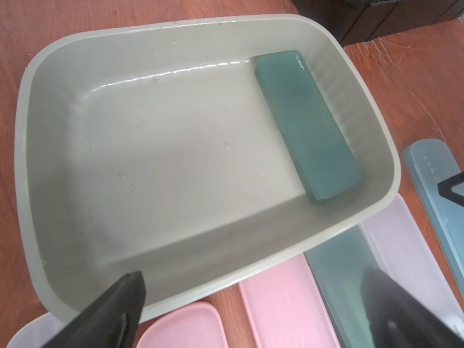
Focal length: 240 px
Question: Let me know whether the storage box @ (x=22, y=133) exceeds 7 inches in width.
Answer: Yes

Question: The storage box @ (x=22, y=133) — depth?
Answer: Approximately 19.4 centimeters

